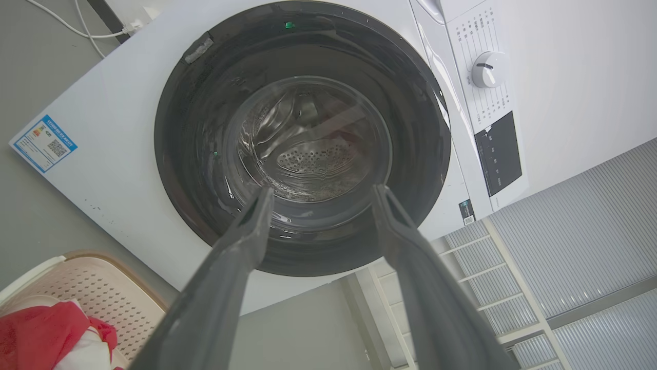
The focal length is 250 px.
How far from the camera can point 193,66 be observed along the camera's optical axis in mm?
346

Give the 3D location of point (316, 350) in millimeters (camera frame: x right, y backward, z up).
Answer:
(-42, -1095, -764)

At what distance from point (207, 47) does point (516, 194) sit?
64.1 cm

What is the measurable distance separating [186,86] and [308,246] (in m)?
0.359

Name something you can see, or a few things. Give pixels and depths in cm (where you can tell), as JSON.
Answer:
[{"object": "door", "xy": [302, 139]}, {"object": "control dial", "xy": [485, 69], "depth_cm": 39.0}]

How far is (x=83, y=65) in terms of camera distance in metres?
0.687

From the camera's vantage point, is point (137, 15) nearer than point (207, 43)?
No

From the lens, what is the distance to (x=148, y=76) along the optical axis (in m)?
0.379

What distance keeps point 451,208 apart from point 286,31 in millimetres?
451

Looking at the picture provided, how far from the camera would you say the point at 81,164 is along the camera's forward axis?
44.1 centimetres

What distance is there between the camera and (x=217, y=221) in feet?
1.573

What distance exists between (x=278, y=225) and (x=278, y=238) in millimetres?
25

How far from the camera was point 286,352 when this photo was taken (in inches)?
35.97

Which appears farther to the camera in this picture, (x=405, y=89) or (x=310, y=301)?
(x=310, y=301)

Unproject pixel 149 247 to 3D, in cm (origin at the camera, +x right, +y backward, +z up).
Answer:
(-38.4, -53.9, -15.3)

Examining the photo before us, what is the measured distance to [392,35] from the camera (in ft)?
1.132

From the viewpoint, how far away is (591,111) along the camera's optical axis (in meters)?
0.979
